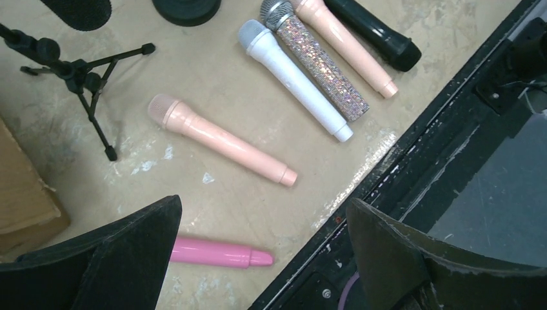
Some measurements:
the peach microphone seen at [169, 112] left/right from fingers:
14cm to the left
the pink microphone seen at [329, 28] L/R of the gripper:
Right
the pink microphone seen at [329, 28] forward distance from tips along the tool axis:
36cm
distance camera to the shock-mount tripod stand seen at [40, 50]:
26cm
left/right shift for the cardboard box seen at [35, 219]:
26cm to the left
the shock-mount tripod stand seen at [40, 50] L/R of the gripper:
Left
end effector approach distance the cardboard box seen at [35, 219]:
7cm
